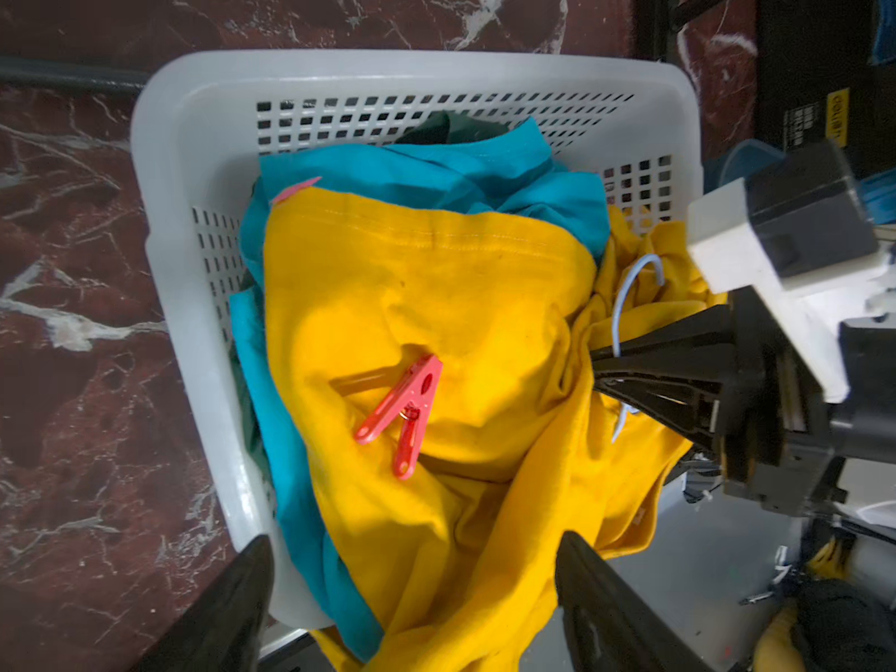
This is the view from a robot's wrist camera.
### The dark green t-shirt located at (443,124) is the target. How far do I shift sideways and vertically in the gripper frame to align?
1.7 centimetres right, then 9.1 centimetres up

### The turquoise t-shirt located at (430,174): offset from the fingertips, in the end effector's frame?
0.9 centimetres right, then 6.7 centimetres up, then 17.7 centimetres forward

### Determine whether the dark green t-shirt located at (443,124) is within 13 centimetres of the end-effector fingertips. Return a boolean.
False

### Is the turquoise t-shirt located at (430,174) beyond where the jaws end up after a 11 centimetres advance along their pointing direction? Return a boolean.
True

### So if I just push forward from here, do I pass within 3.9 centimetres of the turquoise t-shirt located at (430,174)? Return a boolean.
False

